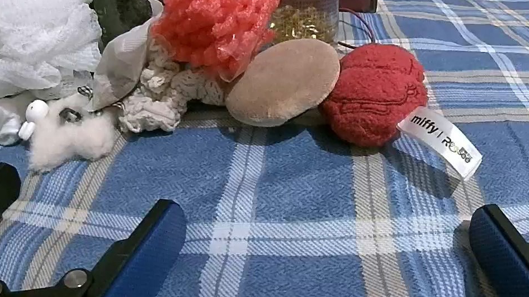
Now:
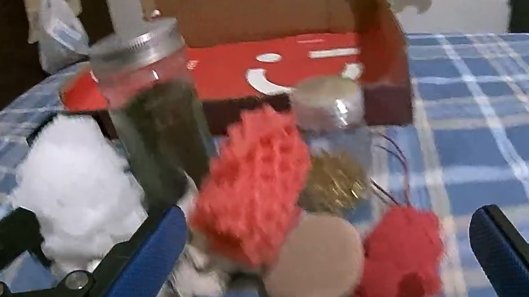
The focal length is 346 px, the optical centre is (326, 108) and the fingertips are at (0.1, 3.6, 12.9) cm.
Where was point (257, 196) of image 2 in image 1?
out of view
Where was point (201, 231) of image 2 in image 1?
[164, 43]
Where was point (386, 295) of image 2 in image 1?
[370, 95]
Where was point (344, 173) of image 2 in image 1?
[313, 25]
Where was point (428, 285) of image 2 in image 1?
[415, 92]
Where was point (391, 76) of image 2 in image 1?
out of view
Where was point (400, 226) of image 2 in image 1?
[377, 48]
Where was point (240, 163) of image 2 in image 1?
out of view
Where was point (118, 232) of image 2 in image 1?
[68, 63]
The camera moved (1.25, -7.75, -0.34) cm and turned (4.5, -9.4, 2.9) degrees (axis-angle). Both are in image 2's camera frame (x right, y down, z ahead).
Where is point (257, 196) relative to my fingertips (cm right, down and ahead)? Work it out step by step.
Match in image 1: out of view, so can't triangulate
Estimated depth: about 14.5 cm
Right of the camera: about -3.0 cm
Down from the camera: about 3.8 cm
From the fingertips = (right, down, depth) - fingertips = (-3.0, 3.8, 14.5) - (0.1, 3.6, 12.9) = (-3.1, 0.2, 1.6) cm
Between the fingers? maybe
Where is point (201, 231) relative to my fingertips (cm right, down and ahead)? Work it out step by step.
Match in image 1: (164, 43)
Lens distortion: too large to triangulate
Estimated depth: about 15.7 cm
Right of the camera: about -6.2 cm
Down from the camera: about 6.1 cm
From the fingertips = (right, down, depth) - fingertips = (-6.2, 6.1, 15.7) - (0.1, 3.6, 12.9) = (-6.3, 2.5, 2.8) cm
Between the fingers? no
